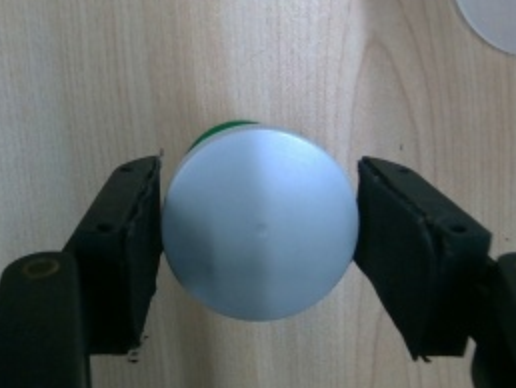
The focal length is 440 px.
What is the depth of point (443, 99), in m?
0.14
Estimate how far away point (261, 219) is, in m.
0.09
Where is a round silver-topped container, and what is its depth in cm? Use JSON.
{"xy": [259, 223], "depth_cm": 8.5}
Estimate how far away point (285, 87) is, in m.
0.14
